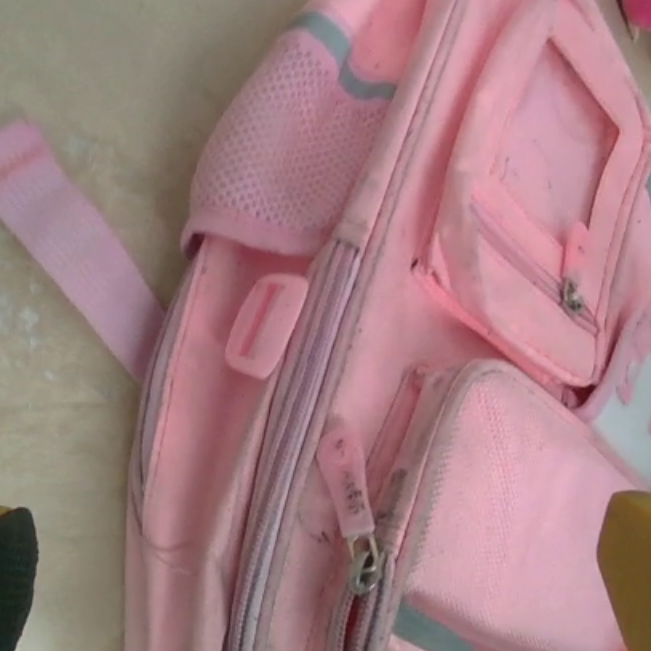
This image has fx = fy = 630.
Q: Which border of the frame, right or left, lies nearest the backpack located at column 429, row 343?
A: Right.
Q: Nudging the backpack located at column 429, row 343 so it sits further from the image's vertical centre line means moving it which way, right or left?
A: Right.
